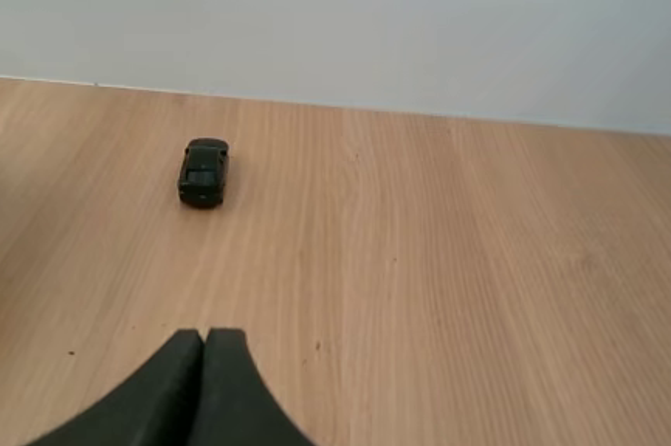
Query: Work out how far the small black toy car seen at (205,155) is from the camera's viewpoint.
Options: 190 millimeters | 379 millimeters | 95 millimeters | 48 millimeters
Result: 379 millimeters
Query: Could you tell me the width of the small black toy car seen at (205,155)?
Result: 27 millimeters.
